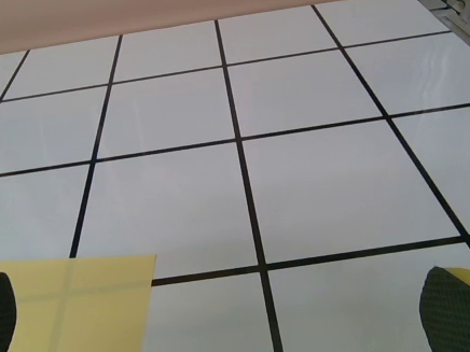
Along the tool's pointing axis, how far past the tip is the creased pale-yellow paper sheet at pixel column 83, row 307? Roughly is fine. 3 in ahead.
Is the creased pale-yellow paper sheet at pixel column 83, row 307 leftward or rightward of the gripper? Going by the photo, left.
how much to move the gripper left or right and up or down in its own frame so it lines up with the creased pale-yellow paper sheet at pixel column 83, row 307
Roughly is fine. Shift 2 in left and 4 in down.
